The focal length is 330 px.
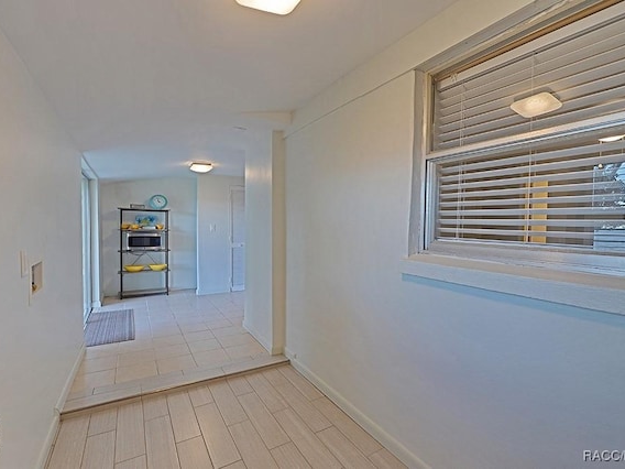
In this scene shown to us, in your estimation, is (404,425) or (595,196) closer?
(595,196)

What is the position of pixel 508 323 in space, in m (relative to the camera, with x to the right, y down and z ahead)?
(0.77, 0.35, 1.30)

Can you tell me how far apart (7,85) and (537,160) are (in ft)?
7.55

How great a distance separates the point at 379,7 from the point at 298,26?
374 millimetres

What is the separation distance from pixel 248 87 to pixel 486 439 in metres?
2.34

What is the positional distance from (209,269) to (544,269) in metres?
5.55

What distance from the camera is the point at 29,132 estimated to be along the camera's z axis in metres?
1.76

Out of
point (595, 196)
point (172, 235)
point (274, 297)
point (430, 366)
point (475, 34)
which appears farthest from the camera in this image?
point (172, 235)

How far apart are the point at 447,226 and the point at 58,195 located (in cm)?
267

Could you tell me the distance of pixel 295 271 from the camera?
2.95 m

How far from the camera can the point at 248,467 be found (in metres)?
1.79

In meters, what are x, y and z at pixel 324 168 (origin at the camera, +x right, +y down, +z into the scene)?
(0.09, -0.49, 2.46)

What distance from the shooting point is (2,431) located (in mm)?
1303

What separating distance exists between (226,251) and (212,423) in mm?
4215

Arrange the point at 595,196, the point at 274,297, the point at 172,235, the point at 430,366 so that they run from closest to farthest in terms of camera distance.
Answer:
the point at 595,196, the point at 430,366, the point at 274,297, the point at 172,235

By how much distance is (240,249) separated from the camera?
20.6ft

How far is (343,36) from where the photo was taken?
1.67 meters

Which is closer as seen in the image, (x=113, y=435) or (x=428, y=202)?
(x=428, y=202)

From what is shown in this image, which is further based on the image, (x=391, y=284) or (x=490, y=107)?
(x=391, y=284)

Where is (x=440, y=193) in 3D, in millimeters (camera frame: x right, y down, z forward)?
(664, -213, 1704)

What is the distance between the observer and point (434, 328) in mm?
1601

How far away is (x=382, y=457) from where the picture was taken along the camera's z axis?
1.83 meters

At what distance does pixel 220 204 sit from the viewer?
20.1 feet
